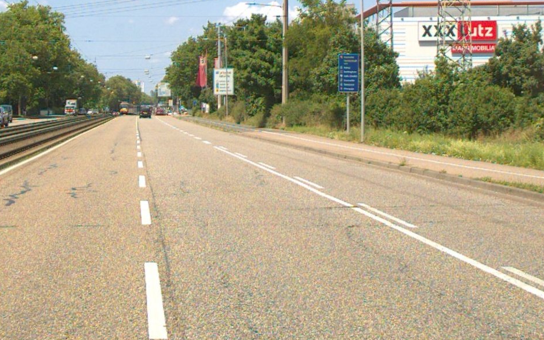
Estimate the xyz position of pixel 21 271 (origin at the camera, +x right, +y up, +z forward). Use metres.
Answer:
(-2.37, -0.92, 8.81)

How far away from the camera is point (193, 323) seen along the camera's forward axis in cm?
684

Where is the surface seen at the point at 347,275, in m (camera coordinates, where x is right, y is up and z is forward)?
(0.69, -0.92, 8.77)

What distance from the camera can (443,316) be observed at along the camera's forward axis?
7.32m

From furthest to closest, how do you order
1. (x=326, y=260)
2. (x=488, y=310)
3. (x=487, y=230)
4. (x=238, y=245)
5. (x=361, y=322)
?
(x=487, y=230), (x=238, y=245), (x=326, y=260), (x=488, y=310), (x=361, y=322)

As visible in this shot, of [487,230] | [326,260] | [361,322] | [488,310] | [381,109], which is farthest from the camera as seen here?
[381,109]

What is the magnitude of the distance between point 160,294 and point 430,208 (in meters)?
7.57

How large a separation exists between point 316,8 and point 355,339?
184 feet

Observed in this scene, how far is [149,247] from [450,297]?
3.75 metres

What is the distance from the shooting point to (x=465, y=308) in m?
7.42

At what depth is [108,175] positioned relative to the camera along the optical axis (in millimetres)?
21388

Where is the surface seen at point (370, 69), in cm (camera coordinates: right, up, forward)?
(525, 512, 5011)

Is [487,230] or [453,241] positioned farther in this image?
[487,230]

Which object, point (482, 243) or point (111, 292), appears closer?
point (111, 292)

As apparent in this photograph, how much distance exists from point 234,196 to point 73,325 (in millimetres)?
9634

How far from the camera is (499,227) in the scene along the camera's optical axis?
40.7 ft

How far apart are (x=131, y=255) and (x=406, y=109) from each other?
35.1 m

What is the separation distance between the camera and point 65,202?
1499cm

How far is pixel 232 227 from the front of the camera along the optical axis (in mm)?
12130

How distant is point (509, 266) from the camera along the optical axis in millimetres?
9375

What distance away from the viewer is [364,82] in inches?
1956

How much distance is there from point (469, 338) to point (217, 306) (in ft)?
6.39

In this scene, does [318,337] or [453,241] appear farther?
[453,241]
